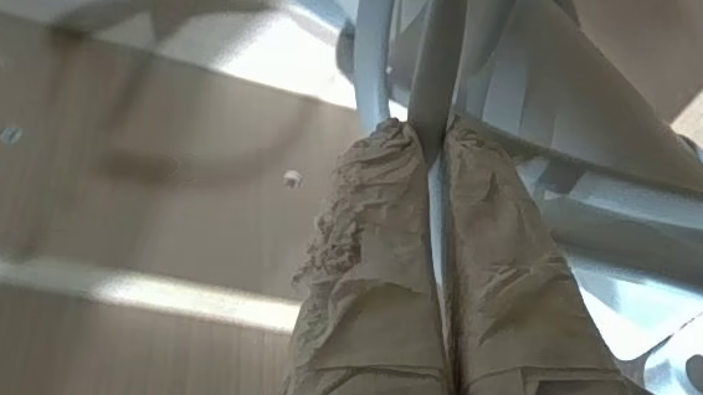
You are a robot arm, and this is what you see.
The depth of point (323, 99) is 37.8 centimetres.
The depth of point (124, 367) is 27.1 centimetres.
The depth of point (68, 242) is 28.5 centimetres.
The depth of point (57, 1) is 33.3 centimetres.
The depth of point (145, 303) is 29.0 centimetres.
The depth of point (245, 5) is 34.3 centimetres.
